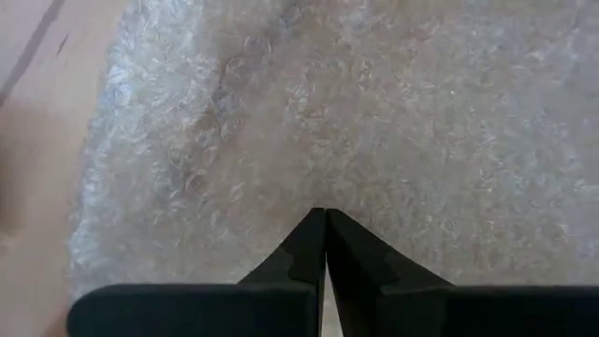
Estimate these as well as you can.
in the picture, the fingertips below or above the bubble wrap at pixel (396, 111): below
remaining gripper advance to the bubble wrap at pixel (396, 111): 1.1 centimetres
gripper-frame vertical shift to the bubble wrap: 3.9 centimetres up
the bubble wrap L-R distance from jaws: 2.3 centimetres right
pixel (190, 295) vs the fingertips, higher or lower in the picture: lower
